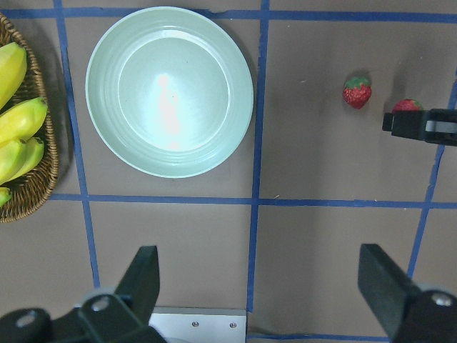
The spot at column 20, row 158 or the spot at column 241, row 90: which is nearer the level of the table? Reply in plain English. It's the spot at column 241, row 90.
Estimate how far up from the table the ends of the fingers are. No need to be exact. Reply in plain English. The tips are 29 centimetres up.
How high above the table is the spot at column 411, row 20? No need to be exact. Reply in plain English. Its height is 0 centimetres.
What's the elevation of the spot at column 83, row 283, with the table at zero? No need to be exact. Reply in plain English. It's 0 centimetres up.
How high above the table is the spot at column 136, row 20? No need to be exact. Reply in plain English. Its height is 2 centimetres.
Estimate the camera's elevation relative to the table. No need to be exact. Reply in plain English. It's 42 centimetres up.
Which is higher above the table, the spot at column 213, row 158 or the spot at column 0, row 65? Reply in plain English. The spot at column 0, row 65 is higher.
